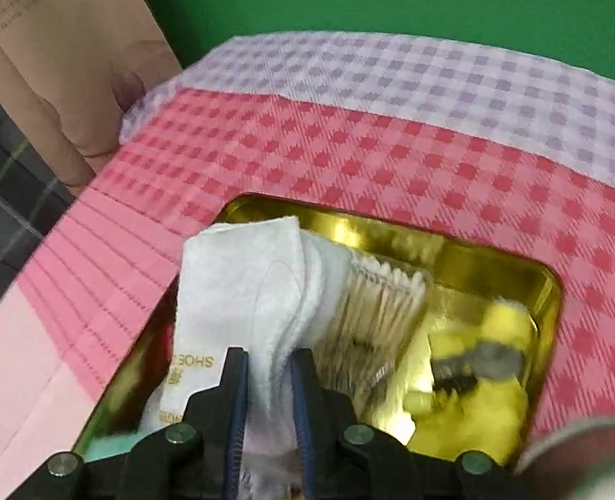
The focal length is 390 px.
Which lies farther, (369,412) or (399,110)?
(399,110)

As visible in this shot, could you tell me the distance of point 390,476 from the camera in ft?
0.203

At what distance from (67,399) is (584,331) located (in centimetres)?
32.2

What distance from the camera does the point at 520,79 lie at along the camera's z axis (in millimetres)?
259

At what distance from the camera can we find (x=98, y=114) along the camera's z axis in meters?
0.461

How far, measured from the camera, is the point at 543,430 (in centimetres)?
13.8

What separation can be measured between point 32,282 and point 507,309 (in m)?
0.390

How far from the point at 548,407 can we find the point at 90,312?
30.3 cm

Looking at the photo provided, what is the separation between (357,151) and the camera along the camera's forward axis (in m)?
0.267

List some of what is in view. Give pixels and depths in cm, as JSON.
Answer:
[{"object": "box", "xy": [494, 261], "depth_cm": 14.7}, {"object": "white folded sock", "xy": [248, 286], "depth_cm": 12.1}, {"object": "yellow toy", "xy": [482, 389], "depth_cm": 12.5}]

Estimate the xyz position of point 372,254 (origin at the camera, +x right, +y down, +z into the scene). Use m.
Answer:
(0.032, 0.002, 0.186)

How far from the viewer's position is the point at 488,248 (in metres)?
0.147

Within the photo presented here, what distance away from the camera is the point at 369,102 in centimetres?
29.5

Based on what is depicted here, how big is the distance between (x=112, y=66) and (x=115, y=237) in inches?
12.33

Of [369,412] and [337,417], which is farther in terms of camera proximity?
[369,412]

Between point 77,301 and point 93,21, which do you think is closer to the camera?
point 77,301

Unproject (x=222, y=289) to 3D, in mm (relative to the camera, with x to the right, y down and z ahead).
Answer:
(-28, 13, 124)

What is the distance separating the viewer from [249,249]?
0.126 meters
